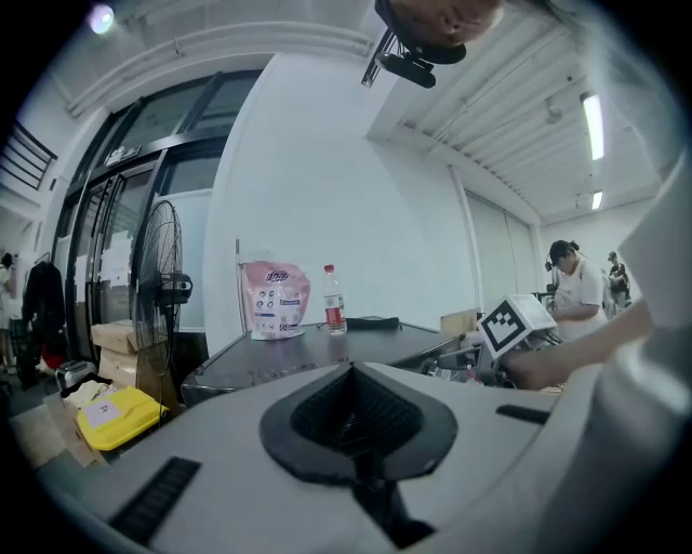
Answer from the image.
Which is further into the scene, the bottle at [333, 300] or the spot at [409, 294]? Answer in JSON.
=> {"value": "spot at [409, 294]"}
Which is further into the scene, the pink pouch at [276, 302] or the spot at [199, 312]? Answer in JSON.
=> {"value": "spot at [199, 312]"}
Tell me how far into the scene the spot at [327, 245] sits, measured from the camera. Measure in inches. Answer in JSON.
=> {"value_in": 40.6}
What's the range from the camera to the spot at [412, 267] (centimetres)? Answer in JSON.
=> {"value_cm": 121.8}
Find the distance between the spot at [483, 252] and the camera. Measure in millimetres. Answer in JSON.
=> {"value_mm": 1742}
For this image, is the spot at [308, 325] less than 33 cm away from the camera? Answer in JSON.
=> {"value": false}
